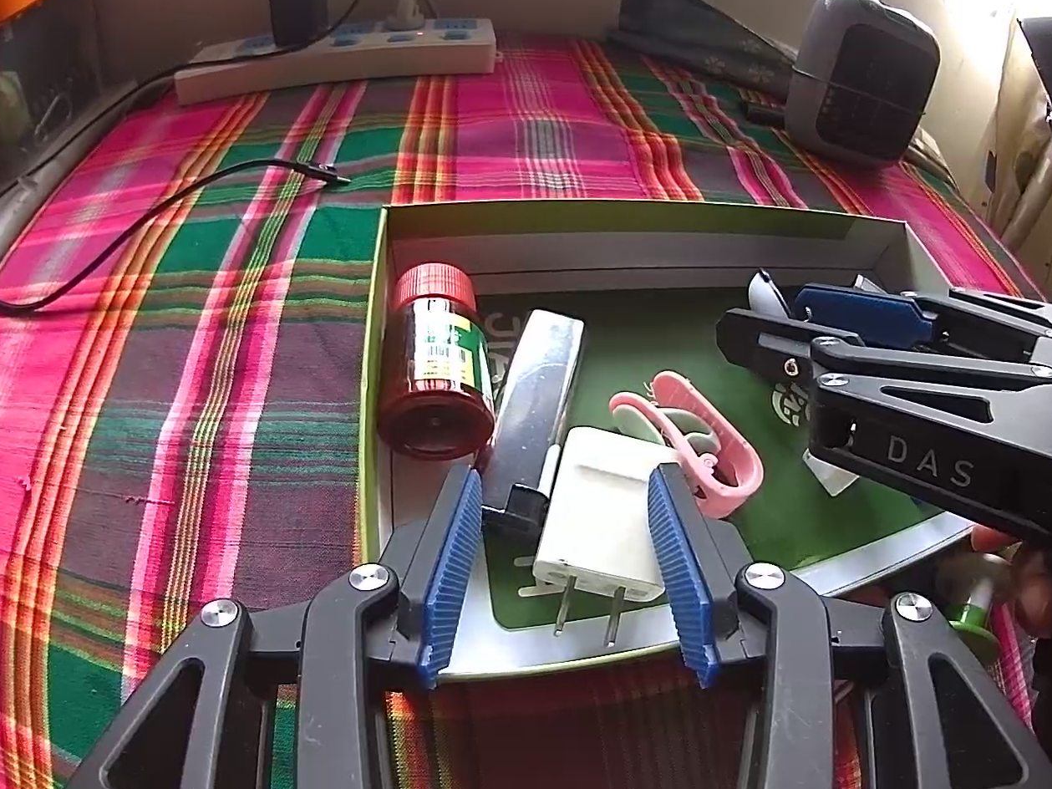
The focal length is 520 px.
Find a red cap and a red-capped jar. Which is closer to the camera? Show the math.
Red cap: pixel (424, 281), depth ≈ 15.4 cm
Red-capped jar: pixel (438, 413), depth ≈ 12.8 cm
Depths: 12.8 < 15.4
Answer: red-capped jar
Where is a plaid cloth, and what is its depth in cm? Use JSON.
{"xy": [141, 450], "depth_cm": 13.0}
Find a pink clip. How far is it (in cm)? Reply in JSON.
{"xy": [735, 462], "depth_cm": 14.5}
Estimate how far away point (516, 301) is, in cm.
19.2
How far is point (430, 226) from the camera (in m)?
0.176
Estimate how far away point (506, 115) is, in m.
0.289
